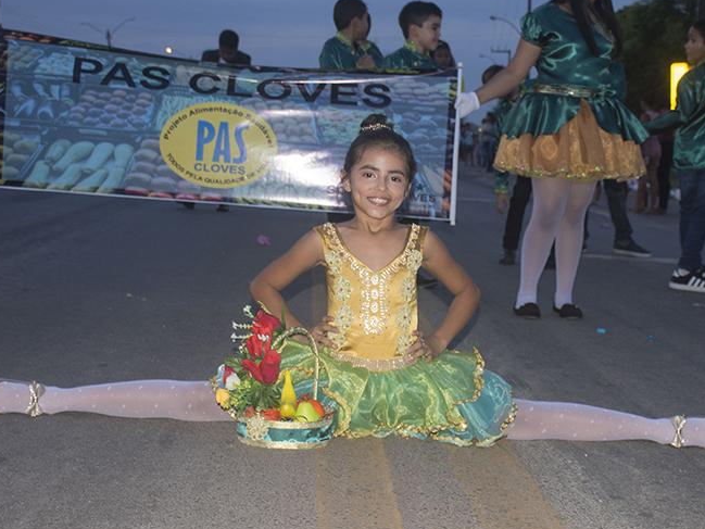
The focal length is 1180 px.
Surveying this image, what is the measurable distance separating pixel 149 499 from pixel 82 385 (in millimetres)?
1787

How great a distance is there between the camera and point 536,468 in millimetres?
4613

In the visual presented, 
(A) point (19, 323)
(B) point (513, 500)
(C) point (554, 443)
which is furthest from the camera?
(A) point (19, 323)

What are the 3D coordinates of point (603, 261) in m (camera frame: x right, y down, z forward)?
(2.61, -0.03, 12.17)

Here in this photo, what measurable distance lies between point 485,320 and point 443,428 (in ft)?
10.7

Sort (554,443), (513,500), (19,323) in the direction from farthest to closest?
(19,323), (554,443), (513,500)

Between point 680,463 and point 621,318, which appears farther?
point 621,318

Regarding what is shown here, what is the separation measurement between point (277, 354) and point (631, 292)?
5879 millimetres

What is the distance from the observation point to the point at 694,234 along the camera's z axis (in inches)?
399

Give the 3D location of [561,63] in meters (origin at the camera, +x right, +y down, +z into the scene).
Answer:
(1.40, -1.35, 7.88)

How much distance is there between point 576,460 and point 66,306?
4.31 metres

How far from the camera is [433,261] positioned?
16.9 feet

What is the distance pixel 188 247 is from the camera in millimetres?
11953

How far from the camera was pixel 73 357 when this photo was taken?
630cm

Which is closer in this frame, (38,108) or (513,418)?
(513,418)

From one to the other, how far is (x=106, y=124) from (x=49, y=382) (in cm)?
259

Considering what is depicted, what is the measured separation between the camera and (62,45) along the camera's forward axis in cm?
783

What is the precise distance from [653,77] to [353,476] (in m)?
53.1

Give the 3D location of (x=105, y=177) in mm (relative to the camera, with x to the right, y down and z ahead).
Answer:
(-1624, -573, 7852)

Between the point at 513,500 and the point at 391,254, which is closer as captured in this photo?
the point at 513,500

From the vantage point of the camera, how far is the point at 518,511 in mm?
4074

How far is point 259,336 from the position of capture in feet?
15.0

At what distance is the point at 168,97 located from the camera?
7796 millimetres
